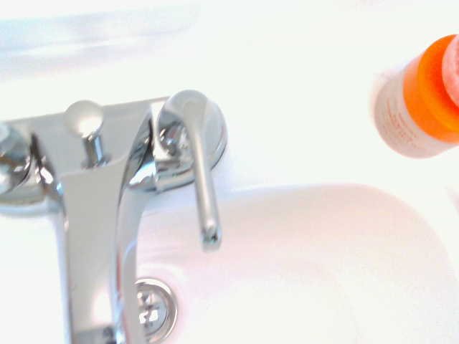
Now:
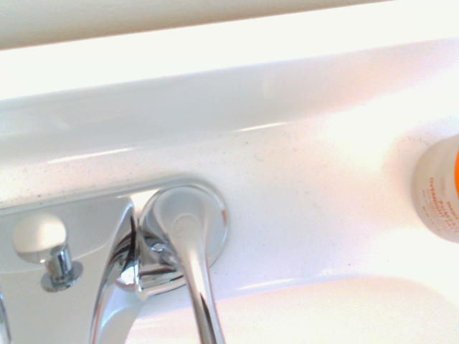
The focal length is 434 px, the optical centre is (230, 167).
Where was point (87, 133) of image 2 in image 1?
[111, 65]
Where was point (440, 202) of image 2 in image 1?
[394, 116]
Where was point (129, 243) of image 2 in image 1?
[146, 143]
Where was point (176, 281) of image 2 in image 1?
[183, 178]
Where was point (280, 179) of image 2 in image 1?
[267, 104]
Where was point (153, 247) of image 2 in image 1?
[165, 145]
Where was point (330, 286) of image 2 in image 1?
[307, 188]
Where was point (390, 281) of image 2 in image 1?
[356, 185]
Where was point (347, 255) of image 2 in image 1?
[321, 164]
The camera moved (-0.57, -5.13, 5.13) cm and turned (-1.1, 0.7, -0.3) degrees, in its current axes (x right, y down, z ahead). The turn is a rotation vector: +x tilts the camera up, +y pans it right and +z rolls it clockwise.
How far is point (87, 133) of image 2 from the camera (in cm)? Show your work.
In image 1: (111, 65)
Lens distortion: small
With the camera's turn undone = (111, 65) rotated by (1.1, -0.7, 0.3) degrees = (105, 55)
Disparity in y = 55 - 133 = -78 px
Pixels from centre = 55 - 167 = -112 px
Depth = (focal length * move down - pixels from centre * move ahead) / disparity = (434 * (-5.13) - (-112) * 5.13) / (-78) = (-2226.42 - (-574.56)) / (-78) = -1651.86 / (-78) = 21.2 cm
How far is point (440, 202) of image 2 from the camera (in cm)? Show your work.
In image 1: (394, 116)
Lens distortion: small
With the camera's turn undone = (394, 116) rotated by (1.1, -0.7, 0.3) degrees = (389, 109)
Disparity in y = 109 - 202 = -93 px
Pixels from centre = 109 - 167 = -58 px
Depth = (focal length * move down - pixels from centre * move ahead) / disparity = (434 * (-5.13) - (-58) * 5.13) / (-93) = (-2226.42 - (-297.54)) / (-93) = -1928.88 / (-93) = 20.7 cm
